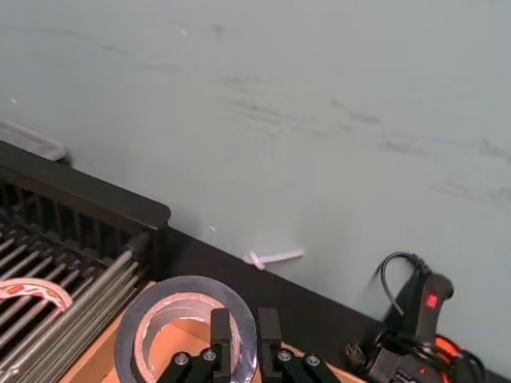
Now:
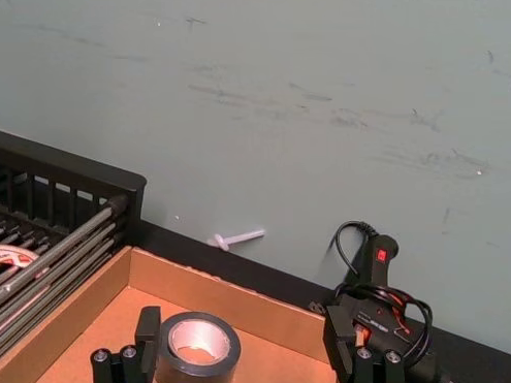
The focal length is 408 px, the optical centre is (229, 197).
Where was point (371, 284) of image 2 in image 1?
[414, 338]
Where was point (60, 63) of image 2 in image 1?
[86, 70]
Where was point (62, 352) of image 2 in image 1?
out of view
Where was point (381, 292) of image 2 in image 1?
[426, 349]
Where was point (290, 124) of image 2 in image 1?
[331, 145]
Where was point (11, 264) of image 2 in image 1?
[41, 297]
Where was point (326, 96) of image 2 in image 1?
[374, 117]
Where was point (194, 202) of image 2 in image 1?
[229, 217]
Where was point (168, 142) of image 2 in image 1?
[200, 156]
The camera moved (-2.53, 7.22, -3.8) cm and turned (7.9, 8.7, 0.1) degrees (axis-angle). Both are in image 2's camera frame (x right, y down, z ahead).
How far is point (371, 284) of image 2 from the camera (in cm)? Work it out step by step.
Match in image 1: (414, 338)
Lens distortion: small
Without the rotation = (414, 338) rotated by (-7.9, -8.7, -0.1) degrees = (352, 394)
Parallax in y = 394 − 284 = 110 px
Pixels from centre = 394 − 197 = 197 px
Depth = (focal length × move down − pixels from centre × move ahead) ÷ parallax = (408 × 7.22 − 197 × (-3.8)) ÷ 110 = (2945.76 − (-748.6)) ÷ 110 = 3694.36 ÷ 110 = 33.6 cm
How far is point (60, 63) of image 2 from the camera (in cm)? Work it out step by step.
Match in image 1: (86, 70)
Lens distortion: small
Without the rotation = (86, 70) rotated by (-7.9, -8.7, -0.1) degrees = (18, 124)
Parallax in y = 124 − 63 = 61 px
Pixels from centre = 124 − 197 = -73 px
Depth = (focal length × move down − pixels from centre × move ahead) ÷ parallax = (408 × 7.22 − (-73) × (-3.8)) ÷ 61 = (2945.76 − 277.4) ÷ 61 = 2668.36 ÷ 61 = 43.7 cm
